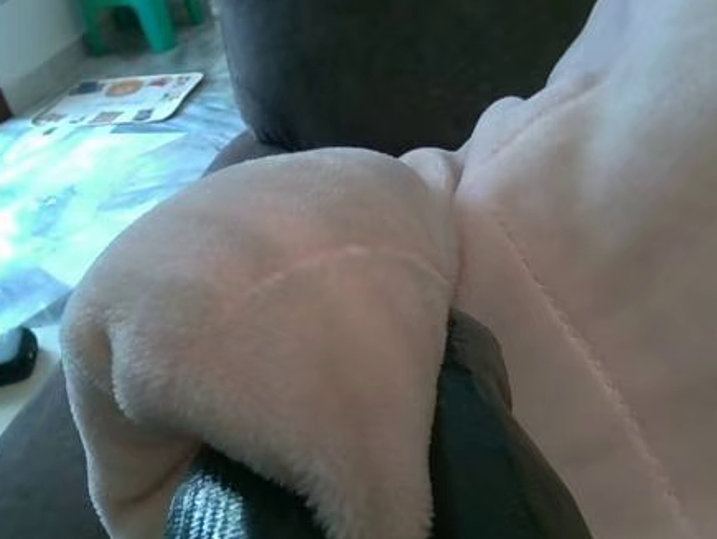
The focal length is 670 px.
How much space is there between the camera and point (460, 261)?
0.105m

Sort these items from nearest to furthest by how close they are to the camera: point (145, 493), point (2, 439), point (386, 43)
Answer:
point (145, 493), point (2, 439), point (386, 43)

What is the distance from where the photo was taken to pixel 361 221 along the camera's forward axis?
0.238 ft

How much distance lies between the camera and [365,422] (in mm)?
57

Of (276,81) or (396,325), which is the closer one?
(396,325)

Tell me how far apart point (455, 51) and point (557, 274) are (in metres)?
0.422

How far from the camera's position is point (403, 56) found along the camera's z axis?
499 millimetres

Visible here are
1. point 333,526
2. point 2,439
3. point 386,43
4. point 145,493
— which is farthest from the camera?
point 386,43

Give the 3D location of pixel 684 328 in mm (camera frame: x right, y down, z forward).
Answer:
(45, 8, 96)

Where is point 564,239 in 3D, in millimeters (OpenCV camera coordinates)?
(31, -4, 104)

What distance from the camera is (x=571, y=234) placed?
0.341 feet

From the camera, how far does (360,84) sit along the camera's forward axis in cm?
51.3

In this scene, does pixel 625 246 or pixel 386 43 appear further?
pixel 386 43

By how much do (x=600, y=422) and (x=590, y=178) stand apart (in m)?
0.038

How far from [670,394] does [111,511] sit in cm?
8.0

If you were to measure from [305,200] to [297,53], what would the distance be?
479 mm

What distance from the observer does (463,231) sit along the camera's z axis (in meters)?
0.108

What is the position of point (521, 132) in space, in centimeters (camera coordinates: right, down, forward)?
(2.8, -2.4, 12.1)

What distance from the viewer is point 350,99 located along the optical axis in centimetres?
51.9

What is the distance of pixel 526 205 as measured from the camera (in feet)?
0.356

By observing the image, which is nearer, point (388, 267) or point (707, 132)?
point (388, 267)
